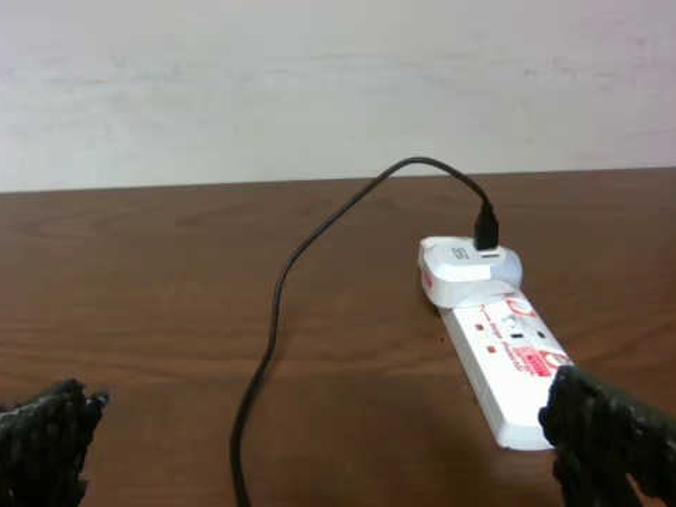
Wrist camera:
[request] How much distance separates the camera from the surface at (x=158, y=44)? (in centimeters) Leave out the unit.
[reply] 51.2
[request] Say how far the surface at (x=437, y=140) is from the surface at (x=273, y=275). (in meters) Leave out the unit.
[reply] 0.309
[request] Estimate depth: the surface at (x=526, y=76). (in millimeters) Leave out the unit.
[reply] 571
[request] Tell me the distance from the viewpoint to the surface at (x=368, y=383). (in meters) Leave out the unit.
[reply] 0.314
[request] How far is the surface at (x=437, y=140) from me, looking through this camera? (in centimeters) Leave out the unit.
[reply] 60.3
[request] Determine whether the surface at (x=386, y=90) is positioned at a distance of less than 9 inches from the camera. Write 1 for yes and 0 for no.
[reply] 0
